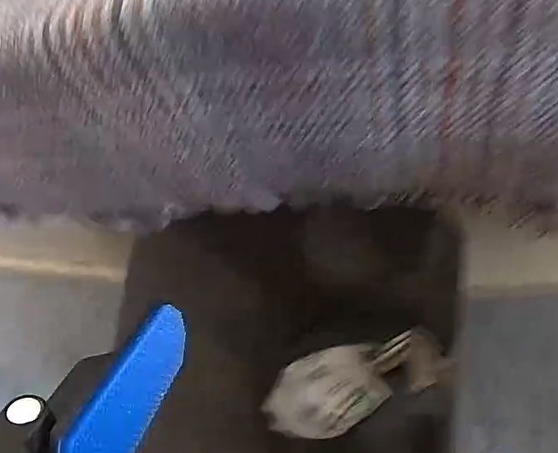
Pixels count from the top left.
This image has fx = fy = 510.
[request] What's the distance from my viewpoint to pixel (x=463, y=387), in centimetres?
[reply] It's about 40.8 centimetres away.
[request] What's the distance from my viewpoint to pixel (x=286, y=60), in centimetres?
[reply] It's about 15.3 centimetres away.
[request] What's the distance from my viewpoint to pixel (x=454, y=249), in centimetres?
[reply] It's about 24.1 centimetres away.
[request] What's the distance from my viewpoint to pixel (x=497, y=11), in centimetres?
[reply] It's about 11.8 centimetres away.
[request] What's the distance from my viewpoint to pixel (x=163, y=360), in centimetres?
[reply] It's about 10.6 centimetres away.
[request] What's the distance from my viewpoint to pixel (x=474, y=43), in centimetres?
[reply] It's about 13.0 centimetres away.
